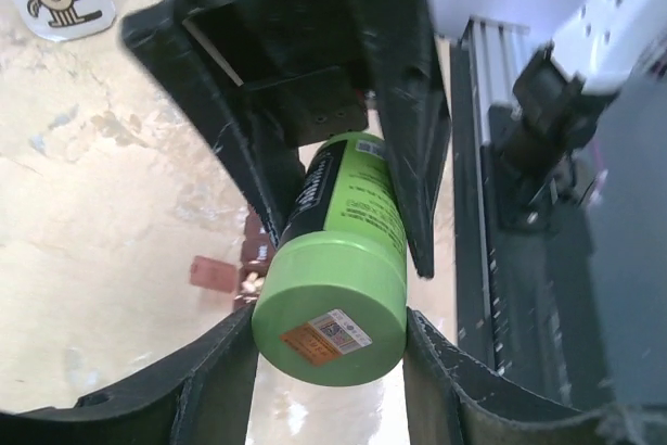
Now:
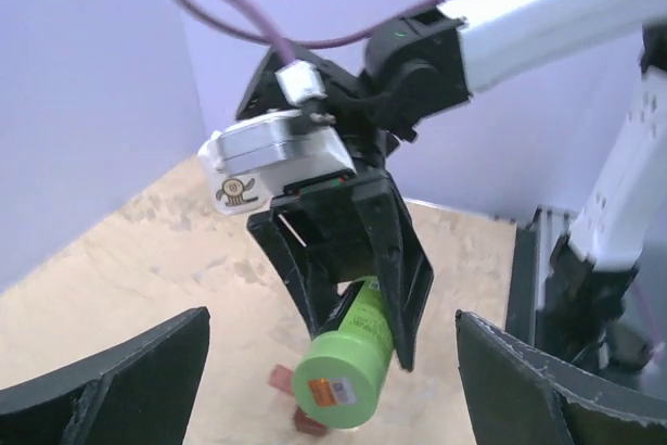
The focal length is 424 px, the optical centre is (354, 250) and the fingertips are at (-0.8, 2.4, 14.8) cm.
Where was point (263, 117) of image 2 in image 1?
out of view
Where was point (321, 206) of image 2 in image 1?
out of view
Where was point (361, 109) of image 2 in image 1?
out of view
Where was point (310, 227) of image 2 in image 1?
[248, 44]
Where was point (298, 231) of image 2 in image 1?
[225, 54]
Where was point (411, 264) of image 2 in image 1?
[431, 104]
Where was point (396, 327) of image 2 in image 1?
[414, 212]
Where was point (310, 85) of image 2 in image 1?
out of view
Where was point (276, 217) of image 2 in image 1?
[178, 24]
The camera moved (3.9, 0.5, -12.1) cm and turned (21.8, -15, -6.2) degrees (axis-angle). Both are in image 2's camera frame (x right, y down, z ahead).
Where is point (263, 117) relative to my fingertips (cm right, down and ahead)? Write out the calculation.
Match in image 1: out of view, so can't triangulate
Depth by eye ≈ 21.6 cm
Right of the camera = (x - centre x) × depth / focal length = (263 - 354) × 21.6 / 424 = -4.6 cm
Down from the camera = (y - centre y) × depth / focal length = (117 - 250) × 21.6 / 424 = -6.8 cm
Offset = (right, down, depth) - fingertips = (-4.6, -6.8, 21.6) - (-0.8, 2.4, 14.8) = (-3.8, -9.2, 6.8) cm
If I closed now, would that point be between the fingertips? no
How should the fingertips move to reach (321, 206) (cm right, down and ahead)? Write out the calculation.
Match in image 1: out of view, so can't triangulate
Depth by eye ≈ 26.7 cm
Right of the camera = (x - centre x) × depth / focal length = (321 - 354) × 26.7 / 424 = -2.1 cm
Down from the camera = (y - centre y) × depth / focal length = (206 - 250) × 26.7 / 424 = -2.8 cm
Offset = (right, down, depth) - fingertips = (-2.1, -2.8, 26.7) - (-0.8, 2.4, 14.8) = (-1.3, -5.2, 11.9) cm
If I closed now, would that point be between the fingertips? no
